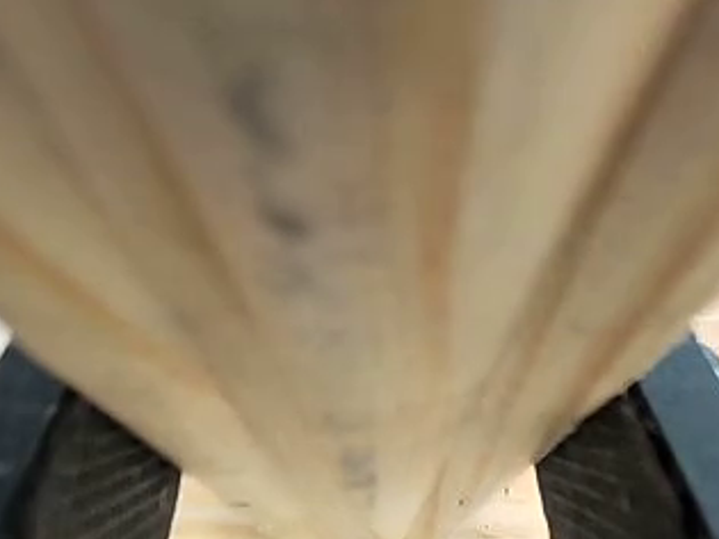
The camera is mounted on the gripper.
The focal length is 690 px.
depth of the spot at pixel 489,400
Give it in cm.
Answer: 6.6
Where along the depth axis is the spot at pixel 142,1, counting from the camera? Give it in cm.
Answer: 4.0
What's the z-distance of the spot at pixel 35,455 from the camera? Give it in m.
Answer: 0.060
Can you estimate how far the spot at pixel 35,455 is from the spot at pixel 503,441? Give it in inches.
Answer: 1.8
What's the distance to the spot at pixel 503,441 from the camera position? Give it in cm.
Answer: 7.4
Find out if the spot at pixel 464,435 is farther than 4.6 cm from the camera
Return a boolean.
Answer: True
